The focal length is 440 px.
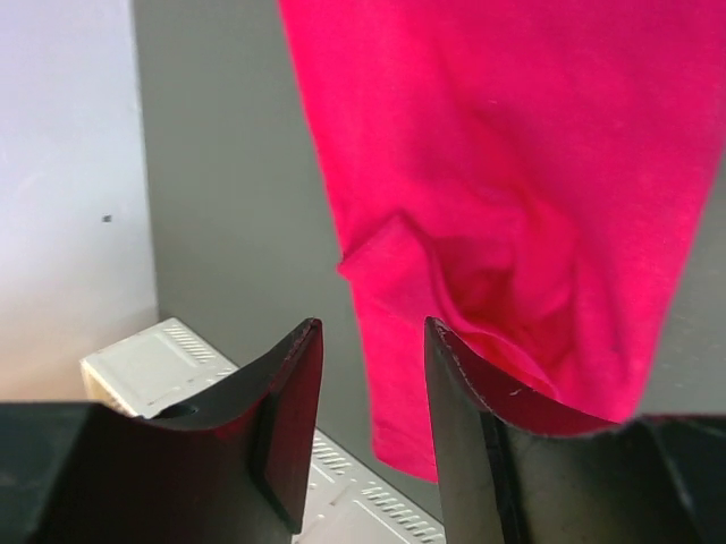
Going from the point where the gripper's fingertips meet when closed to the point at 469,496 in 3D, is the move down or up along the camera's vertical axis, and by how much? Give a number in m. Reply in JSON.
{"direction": "down", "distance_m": 0.020}

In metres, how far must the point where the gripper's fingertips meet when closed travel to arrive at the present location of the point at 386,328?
0.104

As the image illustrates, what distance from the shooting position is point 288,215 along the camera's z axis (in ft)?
0.955

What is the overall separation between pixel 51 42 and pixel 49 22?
12mm

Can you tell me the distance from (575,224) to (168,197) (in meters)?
0.322

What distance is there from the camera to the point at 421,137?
202mm

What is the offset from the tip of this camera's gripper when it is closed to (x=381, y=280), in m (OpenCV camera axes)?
(0.006, -0.015, 0.077)

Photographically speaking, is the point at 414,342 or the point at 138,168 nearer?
the point at 414,342

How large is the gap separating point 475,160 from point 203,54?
0.205 m

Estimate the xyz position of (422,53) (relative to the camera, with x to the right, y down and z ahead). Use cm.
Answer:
(2.3, -9.2, 18.6)

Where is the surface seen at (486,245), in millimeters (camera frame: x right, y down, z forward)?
(54, -13, 203)

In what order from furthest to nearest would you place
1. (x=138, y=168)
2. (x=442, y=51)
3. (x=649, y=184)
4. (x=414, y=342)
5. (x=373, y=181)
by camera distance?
(x=138, y=168) > (x=414, y=342) > (x=373, y=181) > (x=442, y=51) > (x=649, y=184)

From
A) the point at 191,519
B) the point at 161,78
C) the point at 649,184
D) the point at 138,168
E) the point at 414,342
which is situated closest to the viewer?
the point at 191,519

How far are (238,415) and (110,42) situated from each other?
355 millimetres

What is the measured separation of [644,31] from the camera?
0.142 metres

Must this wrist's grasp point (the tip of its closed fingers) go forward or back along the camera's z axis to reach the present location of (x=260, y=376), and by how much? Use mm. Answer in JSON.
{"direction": "back", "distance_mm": 55}

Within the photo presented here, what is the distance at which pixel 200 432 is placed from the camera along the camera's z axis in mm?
48

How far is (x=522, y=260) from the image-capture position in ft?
0.644

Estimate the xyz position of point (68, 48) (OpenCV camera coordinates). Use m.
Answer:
(-0.206, -0.155, 0.301)

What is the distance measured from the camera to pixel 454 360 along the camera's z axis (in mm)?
104

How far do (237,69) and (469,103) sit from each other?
163mm

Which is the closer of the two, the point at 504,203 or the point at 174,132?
the point at 504,203

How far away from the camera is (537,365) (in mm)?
200

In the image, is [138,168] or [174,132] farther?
[138,168]

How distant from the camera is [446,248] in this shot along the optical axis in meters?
0.211

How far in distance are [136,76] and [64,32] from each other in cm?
5.3

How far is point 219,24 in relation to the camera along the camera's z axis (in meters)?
0.271
